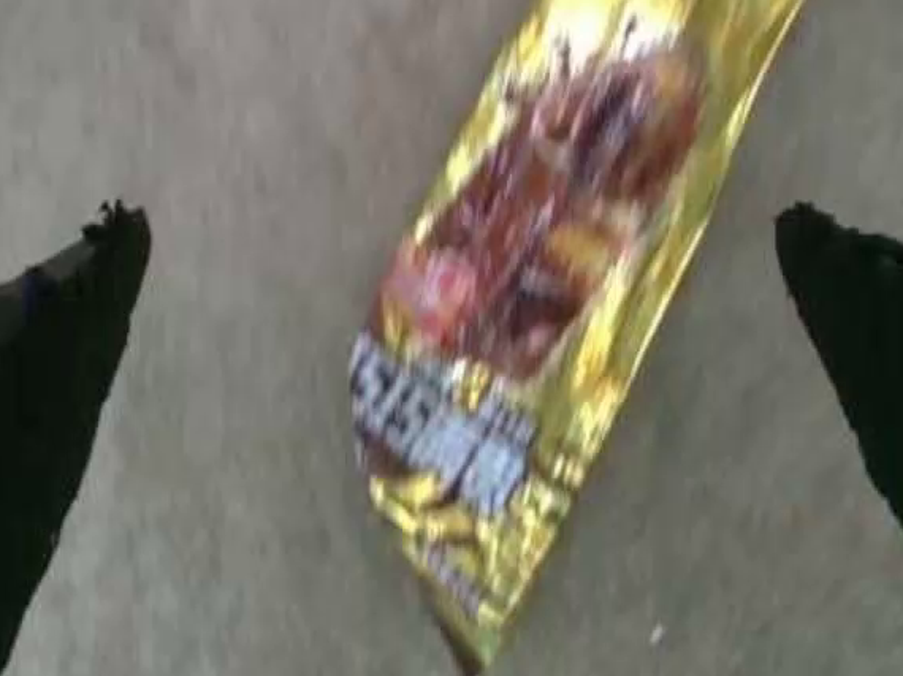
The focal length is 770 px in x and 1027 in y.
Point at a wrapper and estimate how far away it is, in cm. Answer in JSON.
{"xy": [537, 271], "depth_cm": 21.1}
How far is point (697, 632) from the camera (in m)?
0.21
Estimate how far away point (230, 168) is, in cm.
25.3
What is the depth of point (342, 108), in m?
0.24
